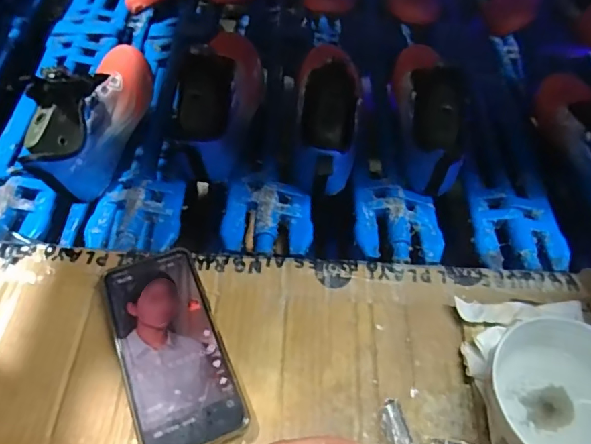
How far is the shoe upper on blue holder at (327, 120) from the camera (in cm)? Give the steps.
Endpoints: (331, 44), (325, 192)
Physical span ~ 15.8 cm
Span in pixels = sqrt((331 - 325)**2 + (192 - 44)**2) = 148 px
Focal length ~ 480 px
Depth = focal length * physical span / span in pixels = 480 * 15.8 / 148 = 51.2 cm
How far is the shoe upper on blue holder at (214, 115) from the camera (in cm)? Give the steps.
Endpoints: (226, 31), (213, 182)
Physical span ~ 17.7 cm
Span in pixels = sqrt((226 - 213)**2 + (182 - 31)**2) = 152 px
Depth = focal length * physical span / span in pixels = 480 * 17.7 / 152 = 55.9 cm
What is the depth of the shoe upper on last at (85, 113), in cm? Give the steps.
Endpoints: (102, 58), (101, 195)
Physical span ~ 15.7 cm
Span in pixels = sqrt((102 - 101)**2 + (195 - 58)**2) = 137 px
Depth = focal length * physical span / span in pixels = 480 * 15.7 / 137 = 55.0 cm
